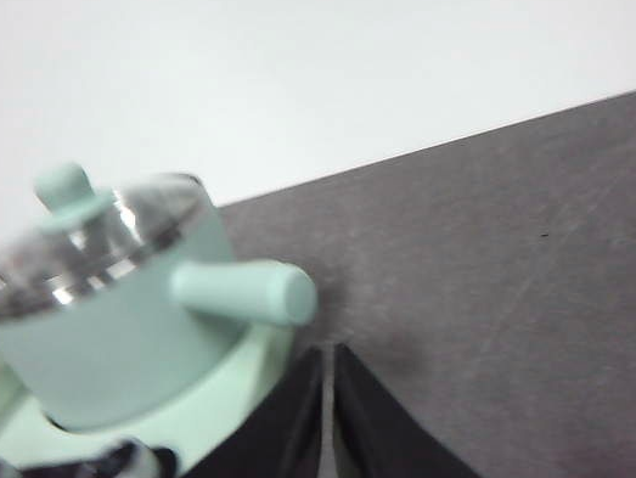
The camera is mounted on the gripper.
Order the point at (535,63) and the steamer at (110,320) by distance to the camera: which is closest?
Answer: The steamer at (110,320).
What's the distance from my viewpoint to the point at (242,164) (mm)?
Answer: 773 mm.
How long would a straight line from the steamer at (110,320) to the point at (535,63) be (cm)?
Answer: 58.2 cm.
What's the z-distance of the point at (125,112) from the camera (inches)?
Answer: 29.8 in.
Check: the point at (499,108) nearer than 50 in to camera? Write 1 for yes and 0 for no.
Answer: 1
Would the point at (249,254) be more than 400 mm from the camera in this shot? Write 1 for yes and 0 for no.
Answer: 1
